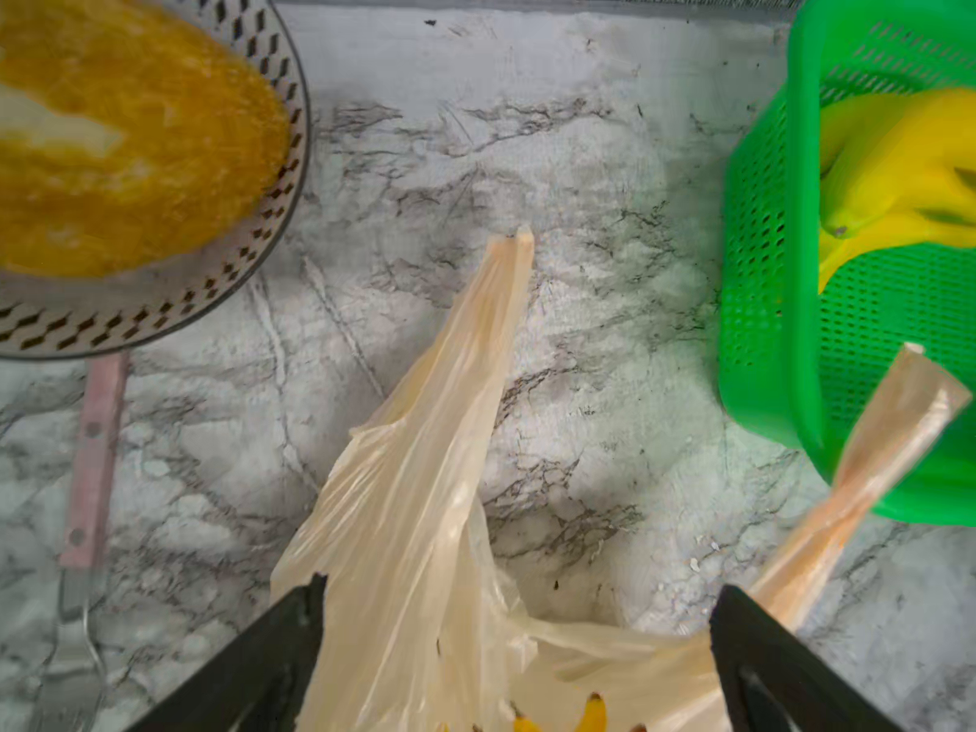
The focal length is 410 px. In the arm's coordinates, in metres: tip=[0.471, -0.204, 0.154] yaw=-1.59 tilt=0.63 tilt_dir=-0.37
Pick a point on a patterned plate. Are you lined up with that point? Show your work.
Patterned plate: pixel (175, 318)
Going straight down, the gripper lands at: (447, 498)
Offset right in the picture ≈ -0.123 m
Offset up in the picture ≈ 0.083 m
Picture right, in the arm's axes = (cos(yaw), sin(yaw)) = (cos(-1.59), sin(-1.59)) = (-0.019, -1.000)
Picture up, in the arm's axes = (-sin(yaw), cos(yaw)) = (1.000, -0.019)
Move = offset right · picture right + offset up · picture up = -0.123 · (-0.019, -1.000) + 0.083 · (1.000, -0.019) = (0.085, 0.121) m
Goal = tip + move = (0.471, -0.204) + (0.085, 0.121) = (0.556, -0.083) m
Distance to move = √(0.085² + 0.121²) = 0.148 m
Lined up (within 0.02 m)? 0.148 ≥ 0.02, so no
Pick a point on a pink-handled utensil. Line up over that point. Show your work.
Pink-handled utensil: pixel (93, 455)
Going straight down, the gripper lands at: (447, 498)
Offset right in the picture ≈ -0.168 m
Offset up in the picture ≈ 0.027 m
Picture right, in the arm's axes = (cos(yaw), sin(yaw)) = (cos(-1.59), sin(-1.59)) = (-0.019, -1.000)
Picture up, in the arm's axes = (-sin(yaw), cos(yaw)) = (1.000, -0.019)
Move = offset right · picture right + offset up · picture up = -0.168 · (-0.019, -1.000) + 0.027 · (1.000, -0.019) = (0.030, 0.167) m
Goal = tip + move = (0.471, -0.204) + (0.030, 0.167) = (0.501, -0.037) m
Distance to move = √(0.030² + 0.167²) = 0.170 m
Lined up before moving (within 0.02 m)? 0.170 ≥ 0.02, so no
